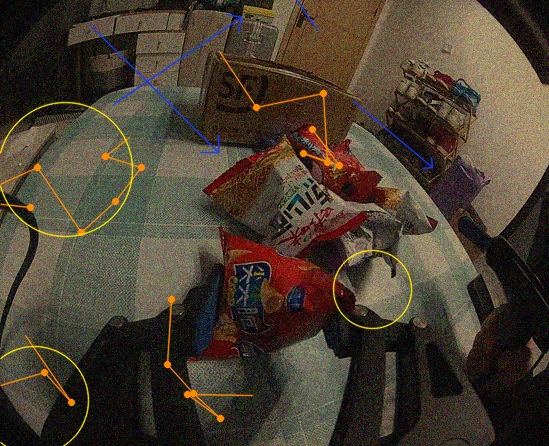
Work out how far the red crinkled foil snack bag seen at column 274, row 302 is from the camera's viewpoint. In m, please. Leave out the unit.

0.090

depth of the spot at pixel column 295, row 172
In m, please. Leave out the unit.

0.188

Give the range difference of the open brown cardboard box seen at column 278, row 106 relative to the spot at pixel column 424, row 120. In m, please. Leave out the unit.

-1.303

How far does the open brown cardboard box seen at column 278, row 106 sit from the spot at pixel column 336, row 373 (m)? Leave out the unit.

0.318

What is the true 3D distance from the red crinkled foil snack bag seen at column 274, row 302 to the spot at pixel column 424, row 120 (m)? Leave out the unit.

2.408

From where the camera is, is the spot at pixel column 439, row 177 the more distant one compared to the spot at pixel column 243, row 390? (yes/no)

Yes.

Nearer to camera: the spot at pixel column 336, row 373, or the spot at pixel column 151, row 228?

spot at pixel column 336, row 373

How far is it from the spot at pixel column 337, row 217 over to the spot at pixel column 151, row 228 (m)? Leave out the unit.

0.177

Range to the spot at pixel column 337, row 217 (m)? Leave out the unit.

0.171

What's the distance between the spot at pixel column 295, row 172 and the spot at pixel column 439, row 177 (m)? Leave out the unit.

2.080

